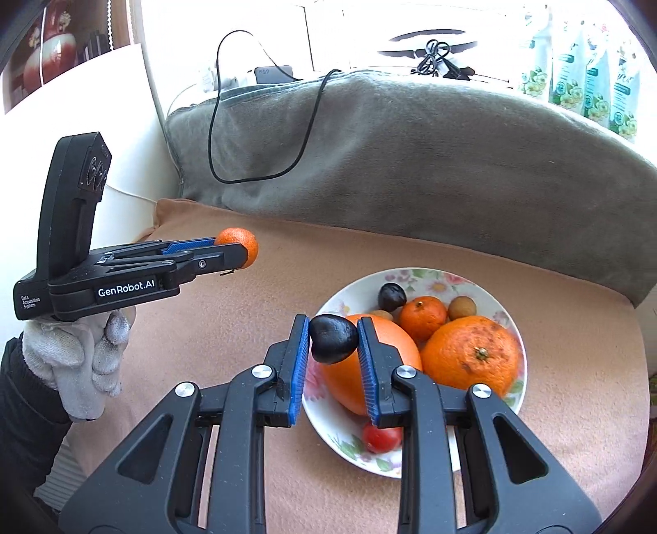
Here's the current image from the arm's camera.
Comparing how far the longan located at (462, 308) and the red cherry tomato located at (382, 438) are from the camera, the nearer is the red cherry tomato.
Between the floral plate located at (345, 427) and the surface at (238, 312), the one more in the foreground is the floral plate located at (345, 427).
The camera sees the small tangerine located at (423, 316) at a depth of 7.3 inches.
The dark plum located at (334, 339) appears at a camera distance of 4.1 inches.
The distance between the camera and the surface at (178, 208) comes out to 16.4 inches.
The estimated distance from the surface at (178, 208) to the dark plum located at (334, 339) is 17.7 inches.
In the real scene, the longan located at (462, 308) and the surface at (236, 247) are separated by 7.1 inches, point to point.
